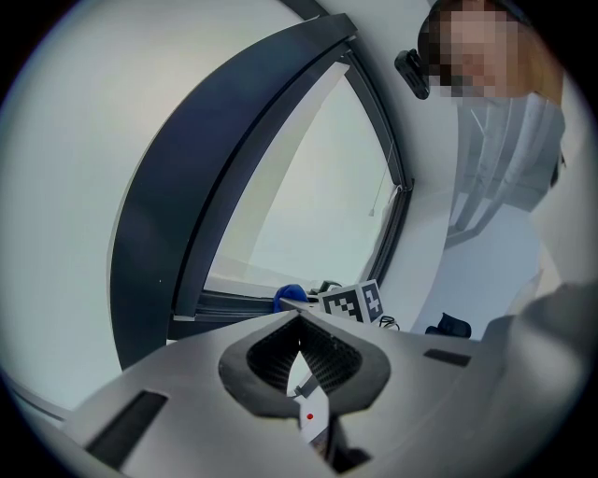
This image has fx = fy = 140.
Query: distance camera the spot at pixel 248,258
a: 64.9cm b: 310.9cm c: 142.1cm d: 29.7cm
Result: d
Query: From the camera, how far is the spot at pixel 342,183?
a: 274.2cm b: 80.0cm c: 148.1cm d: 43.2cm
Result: d
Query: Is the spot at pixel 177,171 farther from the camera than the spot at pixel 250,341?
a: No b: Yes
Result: b
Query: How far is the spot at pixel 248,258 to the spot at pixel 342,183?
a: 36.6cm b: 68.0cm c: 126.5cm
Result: a
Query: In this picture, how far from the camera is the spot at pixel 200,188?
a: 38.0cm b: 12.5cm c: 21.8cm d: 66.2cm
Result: b
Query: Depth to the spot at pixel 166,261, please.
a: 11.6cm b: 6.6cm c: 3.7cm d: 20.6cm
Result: a
